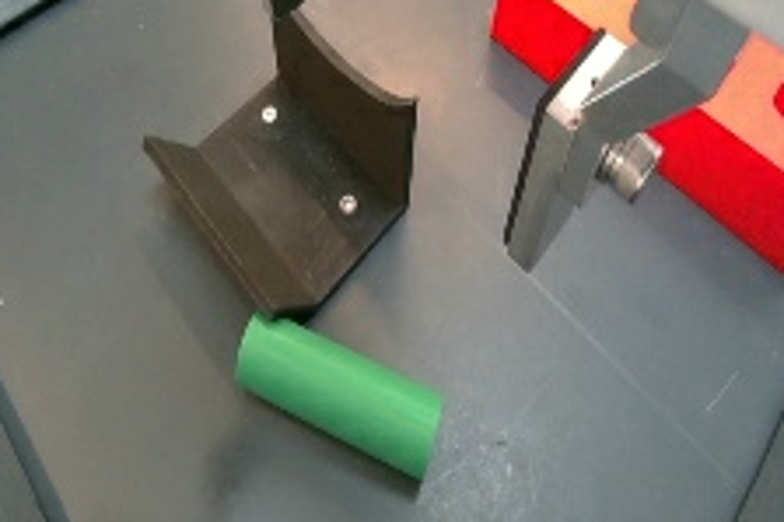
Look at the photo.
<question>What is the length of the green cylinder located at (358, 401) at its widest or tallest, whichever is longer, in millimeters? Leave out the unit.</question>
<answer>96</answer>
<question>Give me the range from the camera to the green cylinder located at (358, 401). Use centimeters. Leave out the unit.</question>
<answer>25.7</answer>
